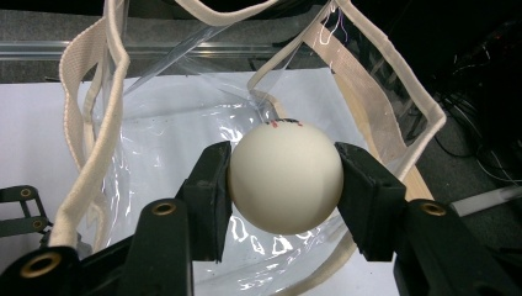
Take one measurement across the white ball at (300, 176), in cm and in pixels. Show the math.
True size ≈ 3.6 cm
Edge pixels: (229, 176), (342, 176)
Apparent size = 342 − 229 = 113 px
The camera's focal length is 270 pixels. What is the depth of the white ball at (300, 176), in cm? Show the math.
Distance = focal length × true size ÷ apparent size = 270 × 3.6 ÷ 113 = 8.6 cm
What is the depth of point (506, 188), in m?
1.288
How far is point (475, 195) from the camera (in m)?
1.251
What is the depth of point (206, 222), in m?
0.070
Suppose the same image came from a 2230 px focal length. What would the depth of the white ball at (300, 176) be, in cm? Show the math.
Distance = focal length × true size ÷ apparent size = 2230 × 3.6 ÷ 113 = 71.0 cm
